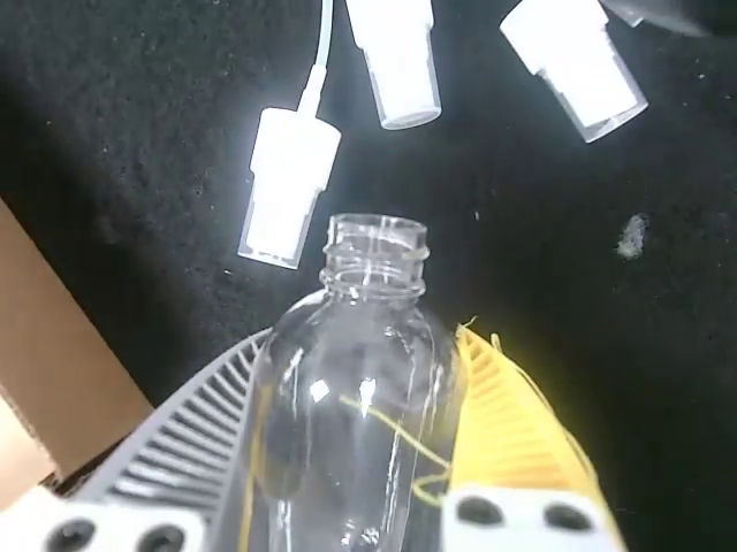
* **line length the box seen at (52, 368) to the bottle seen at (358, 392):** 10 centimetres
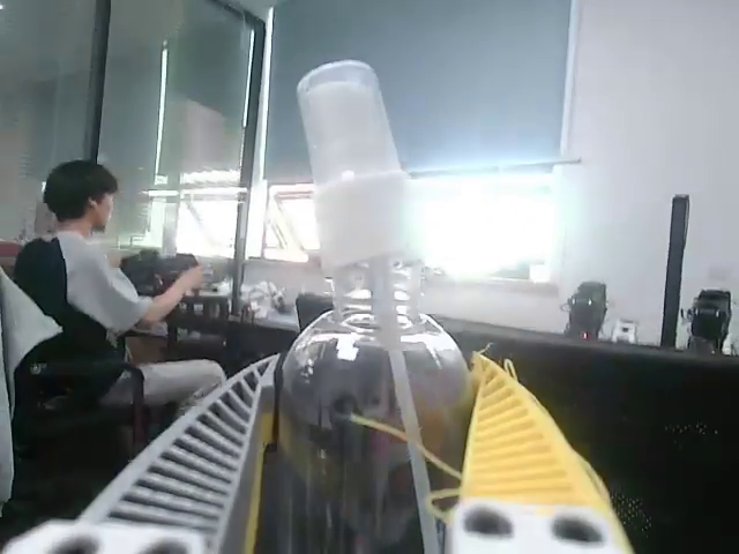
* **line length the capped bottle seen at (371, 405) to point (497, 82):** 248 centimetres
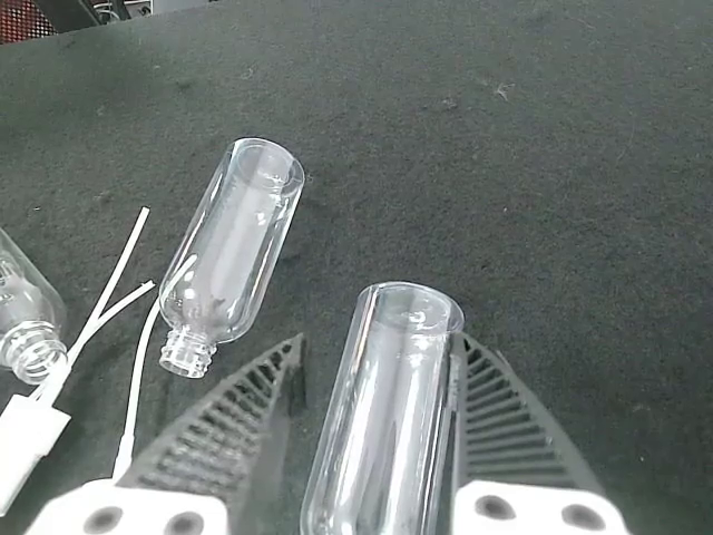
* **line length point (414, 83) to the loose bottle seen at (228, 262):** 16 centimetres
